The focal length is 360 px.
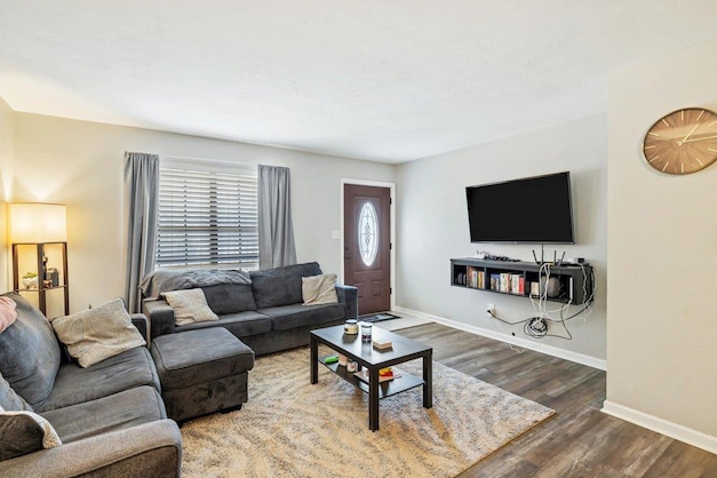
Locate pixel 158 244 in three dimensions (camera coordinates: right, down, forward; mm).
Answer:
(-2260, 57, 4050)

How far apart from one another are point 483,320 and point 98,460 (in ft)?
13.6

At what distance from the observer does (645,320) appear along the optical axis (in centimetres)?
241

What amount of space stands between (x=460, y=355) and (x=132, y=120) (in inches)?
163

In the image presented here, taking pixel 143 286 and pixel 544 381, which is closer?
pixel 544 381

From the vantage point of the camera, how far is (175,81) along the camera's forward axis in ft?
8.78

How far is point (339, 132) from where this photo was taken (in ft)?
13.1

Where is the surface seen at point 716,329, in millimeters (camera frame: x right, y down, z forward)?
(2147, 545, 2124)

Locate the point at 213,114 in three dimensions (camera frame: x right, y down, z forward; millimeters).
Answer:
(-1390, -1188, 3425)

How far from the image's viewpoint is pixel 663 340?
2.33m

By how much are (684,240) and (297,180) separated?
4029 mm

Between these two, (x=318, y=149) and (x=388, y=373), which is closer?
(x=388, y=373)

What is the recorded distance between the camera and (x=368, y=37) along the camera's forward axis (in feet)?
6.80

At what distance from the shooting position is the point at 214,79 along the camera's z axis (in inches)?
104

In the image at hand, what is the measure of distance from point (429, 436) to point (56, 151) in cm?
420

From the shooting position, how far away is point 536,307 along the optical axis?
3.93 m

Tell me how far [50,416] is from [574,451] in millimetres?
2825

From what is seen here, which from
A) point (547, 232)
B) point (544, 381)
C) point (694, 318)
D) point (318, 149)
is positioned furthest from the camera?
point (318, 149)

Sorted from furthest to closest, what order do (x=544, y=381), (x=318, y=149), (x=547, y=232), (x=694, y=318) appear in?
(x=318, y=149)
(x=547, y=232)
(x=544, y=381)
(x=694, y=318)

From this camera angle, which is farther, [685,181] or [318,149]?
[318,149]

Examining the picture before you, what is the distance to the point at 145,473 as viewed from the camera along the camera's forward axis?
1199mm

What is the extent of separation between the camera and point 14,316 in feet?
6.29

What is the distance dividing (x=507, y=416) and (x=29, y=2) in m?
3.67
